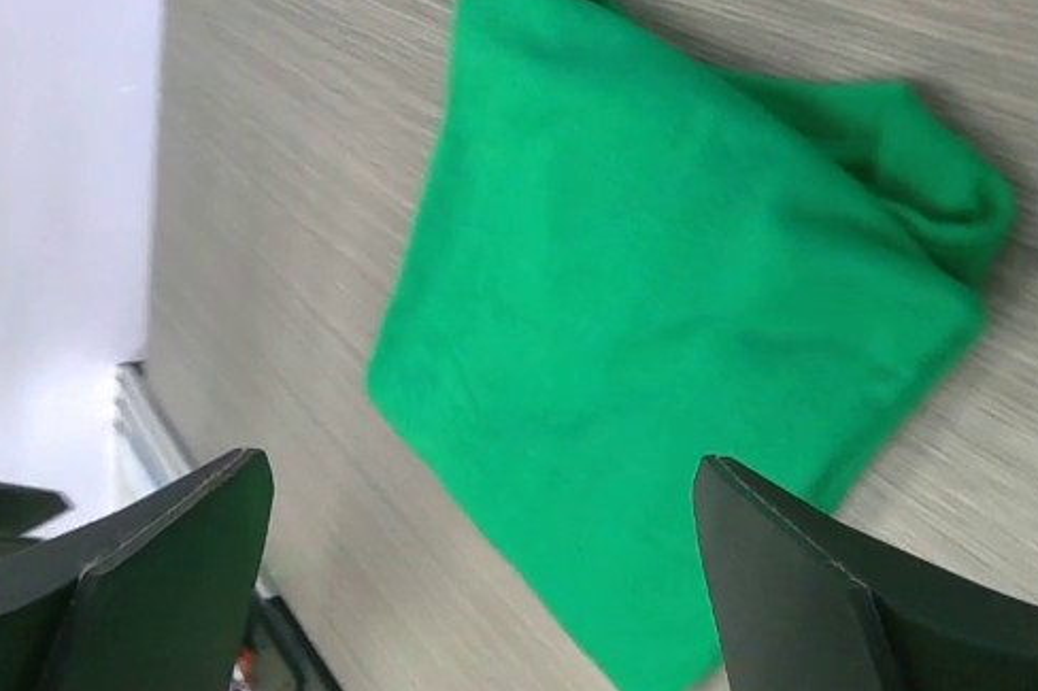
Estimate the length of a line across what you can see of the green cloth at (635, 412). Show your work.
Real span: about 21.0 cm
Edge pixels: (564, 625), (750, 75)
Apparent span = sqrt((750 - 564)^2 + (625 - 75)^2) = 581 px
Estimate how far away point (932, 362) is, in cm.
20.5
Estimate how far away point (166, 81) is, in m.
0.63
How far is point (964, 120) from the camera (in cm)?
21.3
